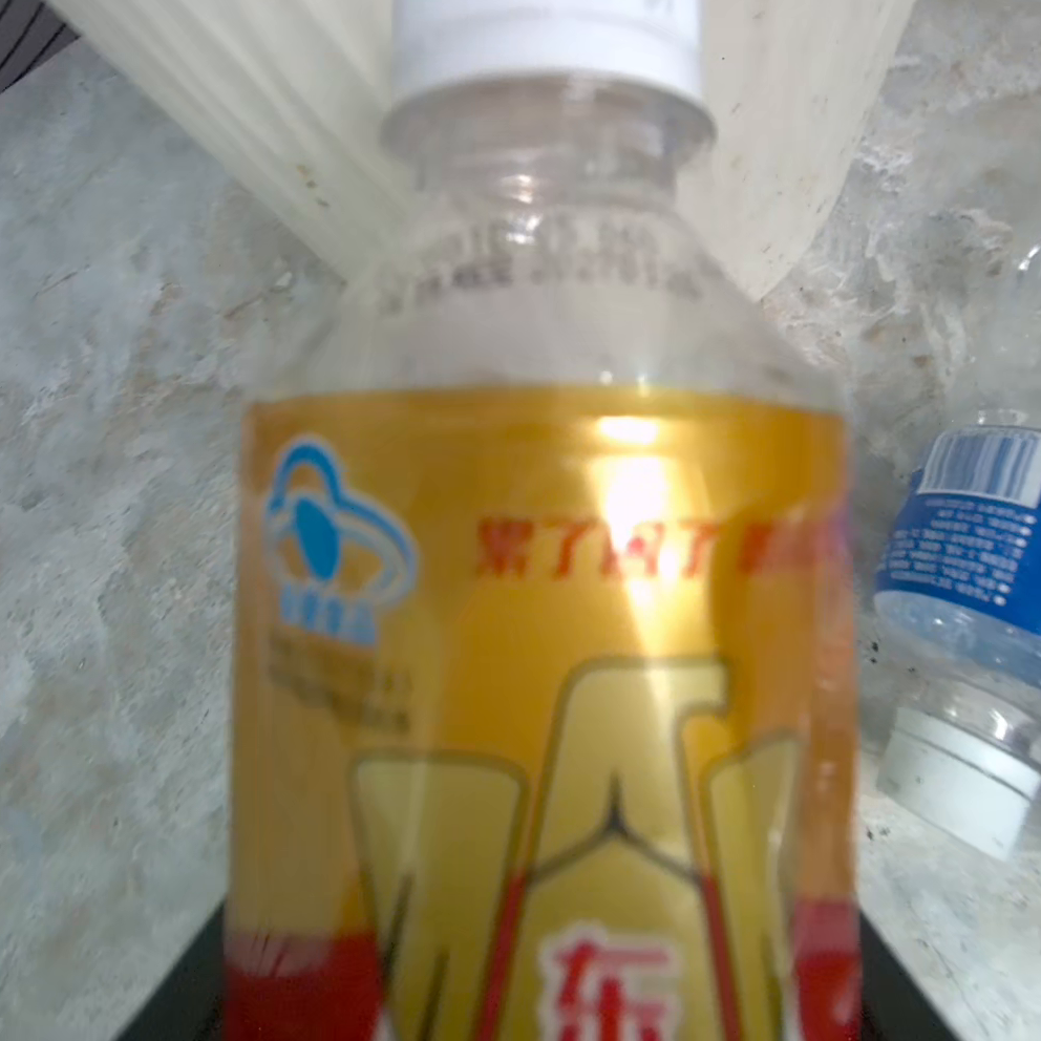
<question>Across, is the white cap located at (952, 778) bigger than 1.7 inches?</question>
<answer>No</answer>
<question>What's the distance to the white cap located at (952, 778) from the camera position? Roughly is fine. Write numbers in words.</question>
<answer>Six inches</answer>
